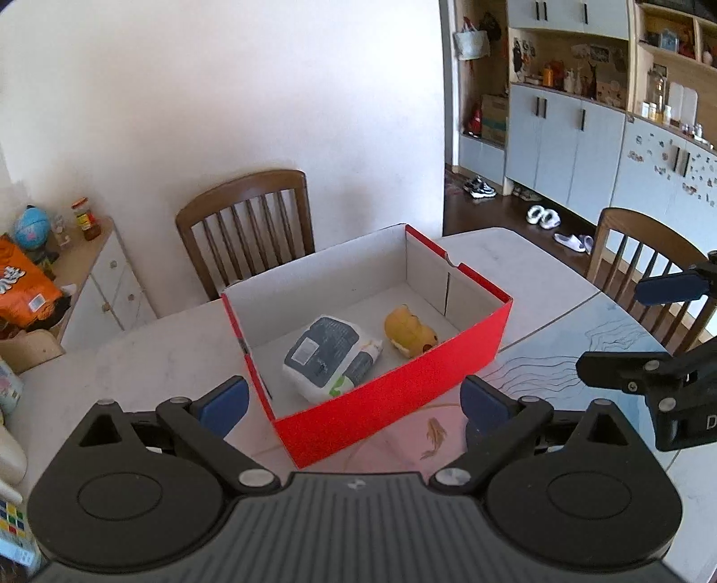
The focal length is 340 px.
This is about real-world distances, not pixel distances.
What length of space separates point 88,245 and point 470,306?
3.579ft

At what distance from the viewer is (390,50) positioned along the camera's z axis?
0.94 meters

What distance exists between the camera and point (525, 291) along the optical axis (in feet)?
1.68

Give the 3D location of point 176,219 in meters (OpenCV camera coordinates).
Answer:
(-0.533, -0.236, 0.886)

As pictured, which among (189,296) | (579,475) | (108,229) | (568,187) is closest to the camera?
(579,475)

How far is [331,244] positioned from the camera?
52.41 inches

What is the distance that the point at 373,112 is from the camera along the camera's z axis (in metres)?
1.07

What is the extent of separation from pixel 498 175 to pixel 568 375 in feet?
8.57

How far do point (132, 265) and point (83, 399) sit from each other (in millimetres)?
791

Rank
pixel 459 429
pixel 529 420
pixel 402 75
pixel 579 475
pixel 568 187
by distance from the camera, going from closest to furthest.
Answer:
1. pixel 579 475
2. pixel 529 420
3. pixel 459 429
4. pixel 402 75
5. pixel 568 187

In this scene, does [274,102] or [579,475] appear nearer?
[579,475]

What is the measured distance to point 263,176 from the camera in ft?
3.32

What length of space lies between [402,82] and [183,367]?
3.748 ft

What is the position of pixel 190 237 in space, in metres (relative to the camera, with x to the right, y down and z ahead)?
(-0.510, -0.191, 0.939)

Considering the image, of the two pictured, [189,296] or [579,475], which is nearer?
[579,475]

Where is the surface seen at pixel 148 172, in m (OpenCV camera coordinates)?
(-0.673, -0.411, 0.886)

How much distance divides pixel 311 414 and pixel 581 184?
2.32m

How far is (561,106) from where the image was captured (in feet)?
5.36

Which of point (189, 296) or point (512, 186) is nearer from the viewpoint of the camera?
point (189, 296)

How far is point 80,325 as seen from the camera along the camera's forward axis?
58.1cm

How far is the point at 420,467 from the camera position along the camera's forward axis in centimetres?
31.6

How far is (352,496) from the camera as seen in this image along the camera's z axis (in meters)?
0.05

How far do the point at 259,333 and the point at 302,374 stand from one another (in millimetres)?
121
